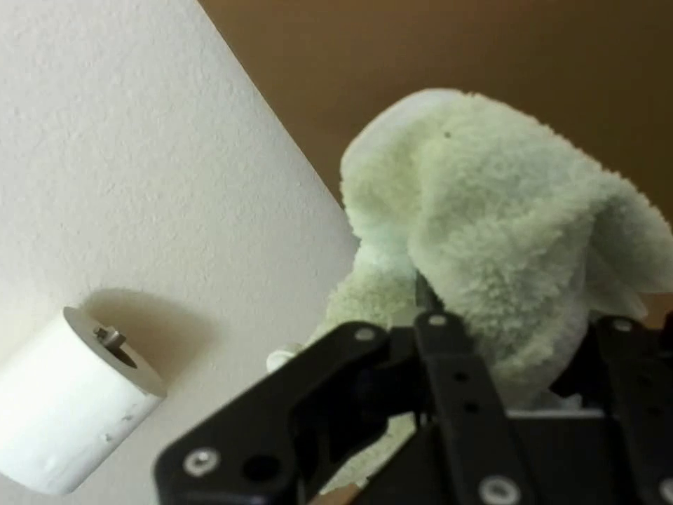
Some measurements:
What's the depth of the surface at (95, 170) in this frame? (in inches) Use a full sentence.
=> Looking through the camera, the surface at (95, 170) is about 18.6 inches away.
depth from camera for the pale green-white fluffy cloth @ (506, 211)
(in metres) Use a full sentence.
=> The pale green-white fluffy cloth @ (506, 211) is at a depth of 0.125 metres.
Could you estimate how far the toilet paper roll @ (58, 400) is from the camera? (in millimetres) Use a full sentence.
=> The toilet paper roll @ (58, 400) appears at a camera distance of 417 millimetres.
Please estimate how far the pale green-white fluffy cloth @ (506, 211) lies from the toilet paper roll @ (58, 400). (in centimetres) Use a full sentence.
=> Going straight from the pale green-white fluffy cloth @ (506, 211) to the toilet paper roll @ (58, 400) covers 40.8 centimetres.
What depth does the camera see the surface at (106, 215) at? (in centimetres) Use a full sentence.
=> The surface at (106, 215) has a depth from the camera of 49.2 centimetres.
